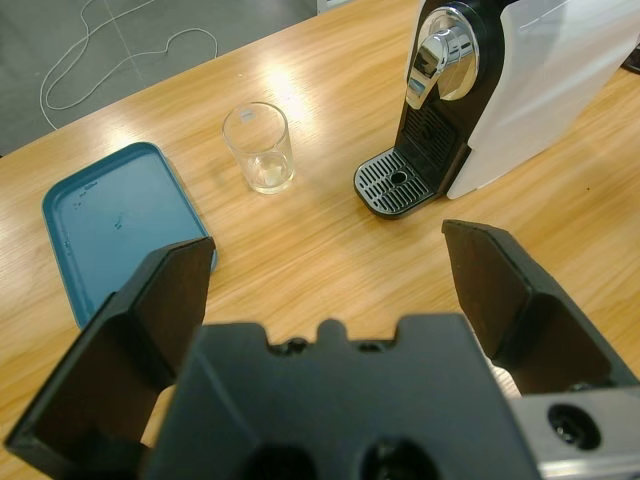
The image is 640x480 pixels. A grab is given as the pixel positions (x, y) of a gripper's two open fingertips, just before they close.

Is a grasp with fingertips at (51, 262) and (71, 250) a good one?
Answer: Yes

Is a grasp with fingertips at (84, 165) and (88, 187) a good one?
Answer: Yes

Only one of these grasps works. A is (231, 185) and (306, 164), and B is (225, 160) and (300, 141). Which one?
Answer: B

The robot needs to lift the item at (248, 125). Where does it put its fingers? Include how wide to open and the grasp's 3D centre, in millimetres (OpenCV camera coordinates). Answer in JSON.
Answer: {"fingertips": [[223, 151], [295, 129]], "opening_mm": 90, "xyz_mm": [-80, -141, 352]}

